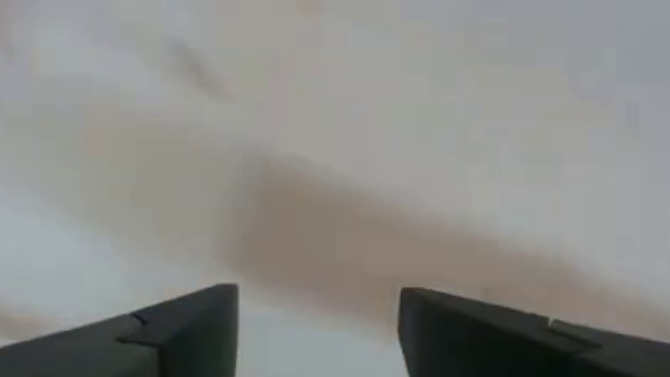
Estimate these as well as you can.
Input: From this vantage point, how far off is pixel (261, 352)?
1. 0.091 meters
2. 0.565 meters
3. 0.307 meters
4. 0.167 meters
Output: 4
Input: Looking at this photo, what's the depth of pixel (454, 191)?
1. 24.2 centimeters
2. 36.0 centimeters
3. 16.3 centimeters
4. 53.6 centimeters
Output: 3
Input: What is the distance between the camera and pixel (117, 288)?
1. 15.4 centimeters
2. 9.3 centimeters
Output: 1
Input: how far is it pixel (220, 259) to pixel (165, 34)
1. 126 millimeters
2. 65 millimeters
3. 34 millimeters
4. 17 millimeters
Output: 2
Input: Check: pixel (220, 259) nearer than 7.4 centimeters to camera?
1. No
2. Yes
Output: 1
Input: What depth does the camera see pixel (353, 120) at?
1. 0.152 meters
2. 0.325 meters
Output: 1
